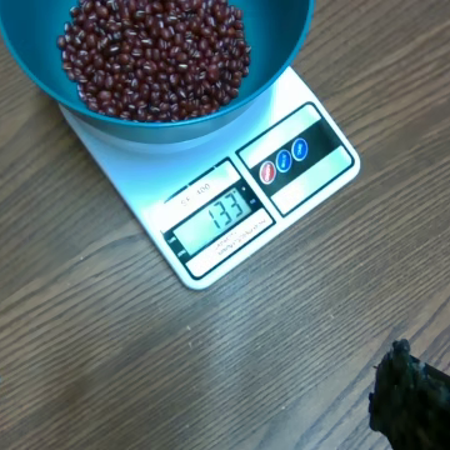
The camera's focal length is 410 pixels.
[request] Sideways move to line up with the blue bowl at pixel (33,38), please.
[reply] 0.091 meters to the left
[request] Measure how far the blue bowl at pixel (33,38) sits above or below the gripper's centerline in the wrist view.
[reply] 0.068 meters up
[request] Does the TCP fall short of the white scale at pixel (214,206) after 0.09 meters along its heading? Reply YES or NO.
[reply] YES
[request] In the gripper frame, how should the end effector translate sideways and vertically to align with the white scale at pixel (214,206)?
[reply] 0.016 meters to the right / 0.035 meters down
